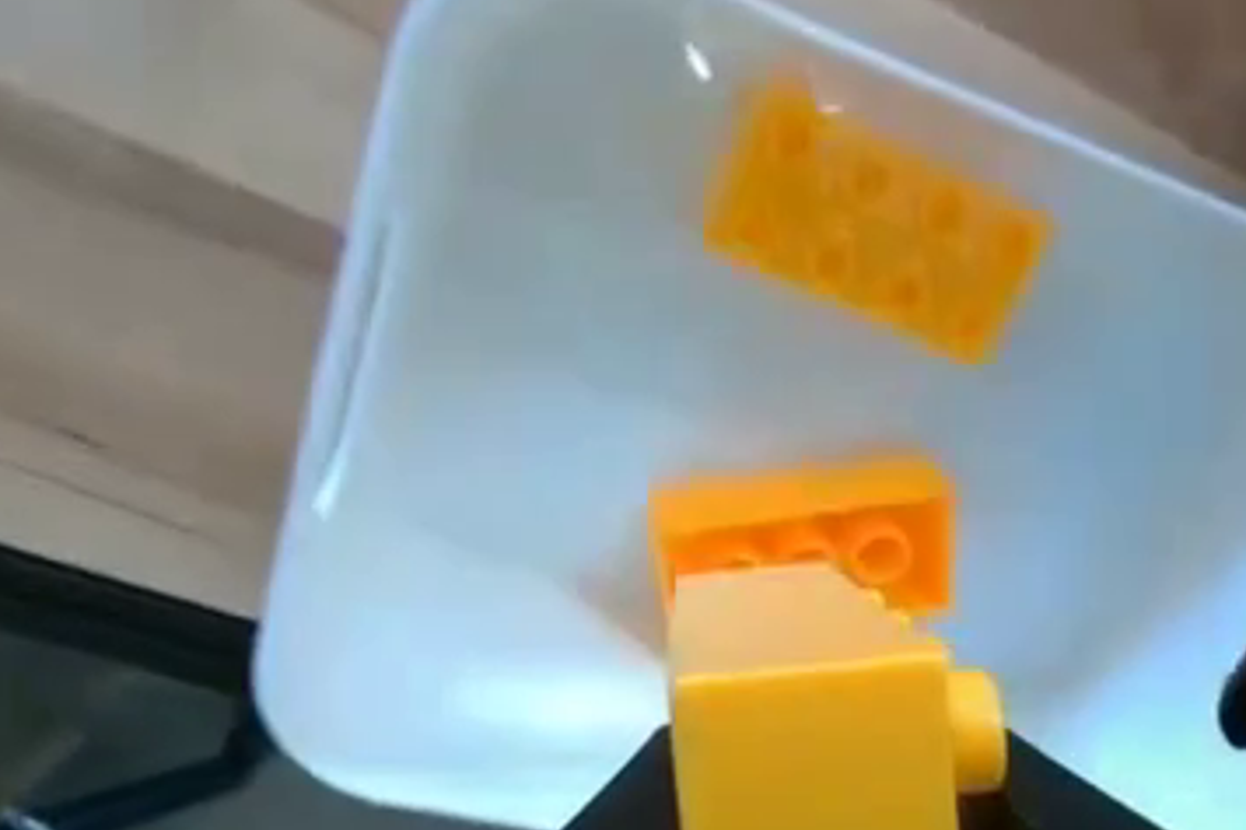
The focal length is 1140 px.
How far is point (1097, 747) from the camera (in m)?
0.291
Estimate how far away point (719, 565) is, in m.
0.246
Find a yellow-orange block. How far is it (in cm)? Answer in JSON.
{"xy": [848, 218], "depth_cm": 22.8}
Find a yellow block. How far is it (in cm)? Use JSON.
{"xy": [824, 751], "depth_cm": 8.0}
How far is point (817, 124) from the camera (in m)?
0.219
